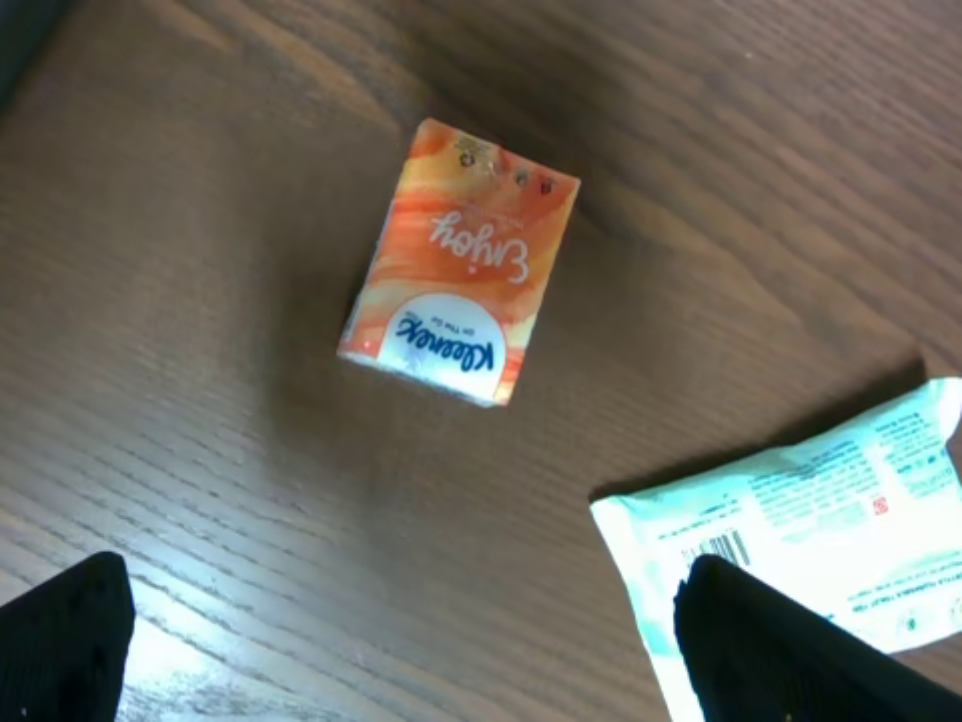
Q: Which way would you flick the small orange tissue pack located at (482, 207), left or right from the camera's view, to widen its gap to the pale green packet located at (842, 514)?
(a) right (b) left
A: (b)
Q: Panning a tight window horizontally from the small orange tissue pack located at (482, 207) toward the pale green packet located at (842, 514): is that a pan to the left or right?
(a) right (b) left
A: (a)
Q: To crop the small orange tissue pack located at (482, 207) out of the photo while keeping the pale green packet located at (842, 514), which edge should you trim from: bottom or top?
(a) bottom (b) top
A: (b)
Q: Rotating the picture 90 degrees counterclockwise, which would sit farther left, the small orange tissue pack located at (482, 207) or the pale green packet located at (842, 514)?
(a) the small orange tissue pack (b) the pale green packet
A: (a)
